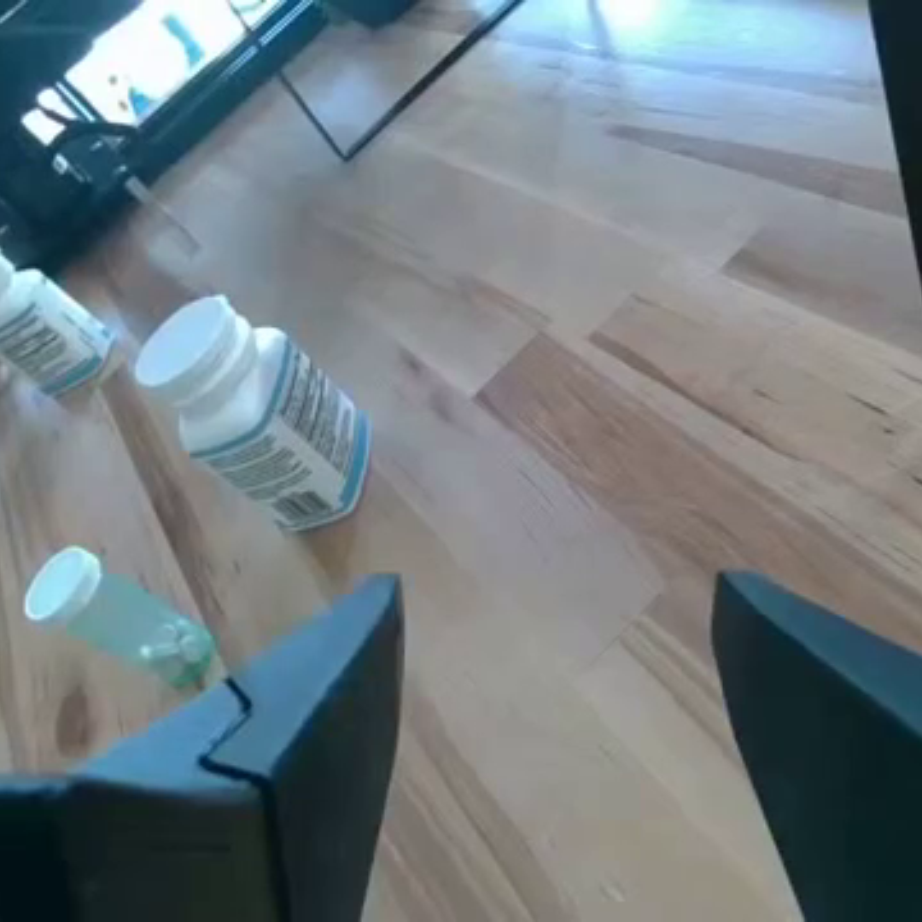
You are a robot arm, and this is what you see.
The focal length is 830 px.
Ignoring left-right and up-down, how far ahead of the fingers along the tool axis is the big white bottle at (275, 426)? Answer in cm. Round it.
Around 17 cm forward.

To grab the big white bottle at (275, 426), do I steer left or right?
Left.

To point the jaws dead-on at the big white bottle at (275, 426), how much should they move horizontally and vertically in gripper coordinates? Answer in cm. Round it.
Shift 8 cm left and 3 cm down.

